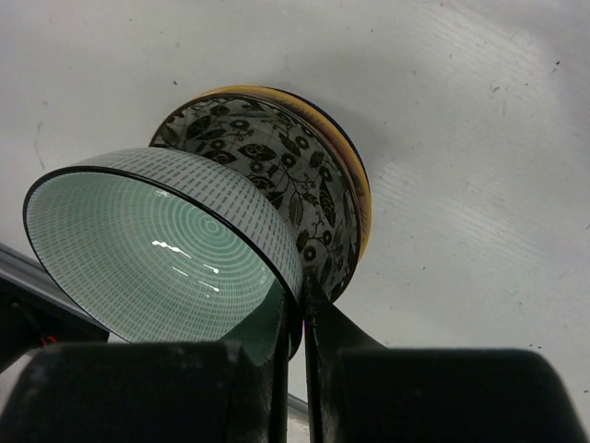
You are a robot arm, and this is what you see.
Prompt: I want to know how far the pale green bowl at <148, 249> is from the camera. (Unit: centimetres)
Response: around 17.7 centimetres

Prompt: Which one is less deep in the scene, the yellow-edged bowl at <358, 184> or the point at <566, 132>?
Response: the yellow-edged bowl at <358, 184>

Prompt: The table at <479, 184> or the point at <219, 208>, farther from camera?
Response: the table at <479, 184>

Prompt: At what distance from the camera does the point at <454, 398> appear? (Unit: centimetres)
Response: around 3.1 centimetres

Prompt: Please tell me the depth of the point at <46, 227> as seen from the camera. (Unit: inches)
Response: around 5.5 inches

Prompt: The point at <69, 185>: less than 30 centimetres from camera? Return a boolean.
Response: true

